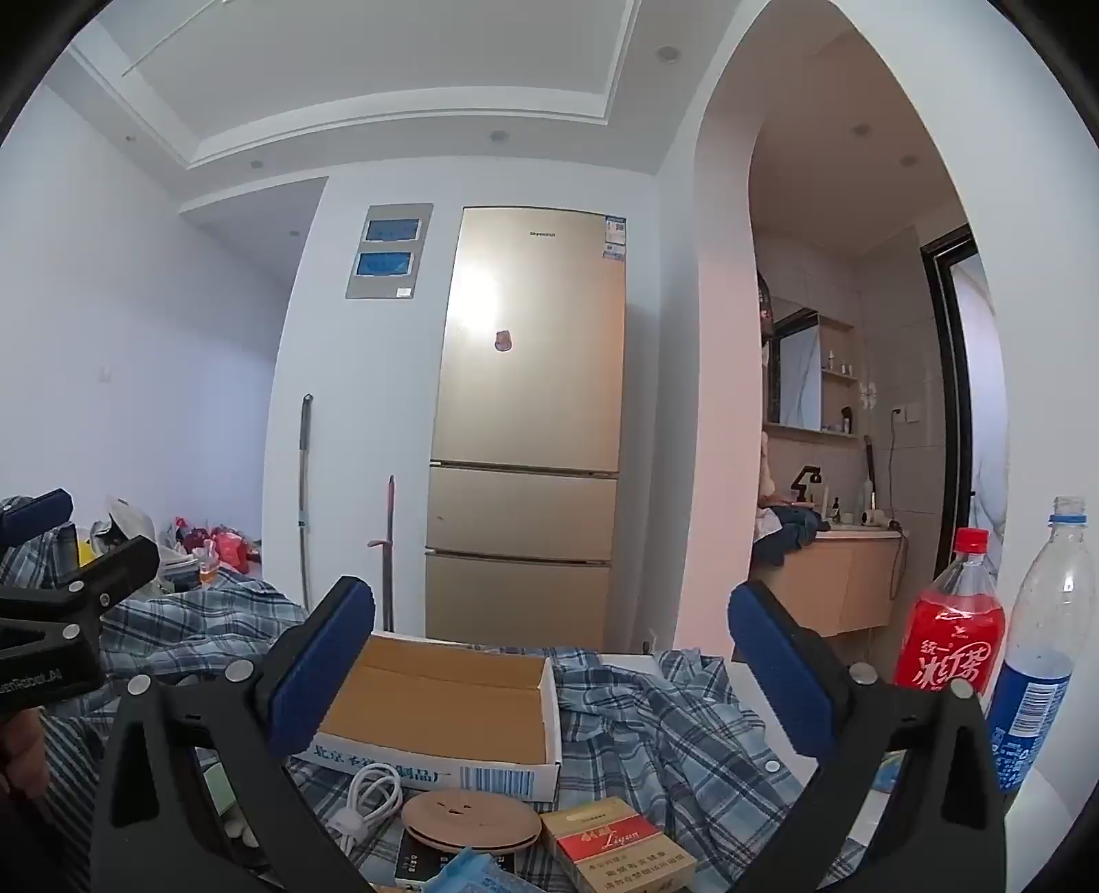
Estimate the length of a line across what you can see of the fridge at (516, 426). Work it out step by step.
Real size ≈ 51.7 cm
Opposite edges: (434, 422), (619, 432)
Size in pixels = √((619 - 434)² + (432 - 422)²) = 185 px
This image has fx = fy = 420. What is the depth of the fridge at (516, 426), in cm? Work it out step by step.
Depth = focal length · real size / size in pixels = 420 · 51.7 / 185 = 117.4 cm
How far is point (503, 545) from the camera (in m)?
1.149
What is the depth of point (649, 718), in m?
0.314
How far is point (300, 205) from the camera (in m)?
1.943
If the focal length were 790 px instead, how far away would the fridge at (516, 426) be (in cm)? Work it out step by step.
Depth = focal length · real size / size in pixels = 790 · 51.7 / 185 = 220.8 cm
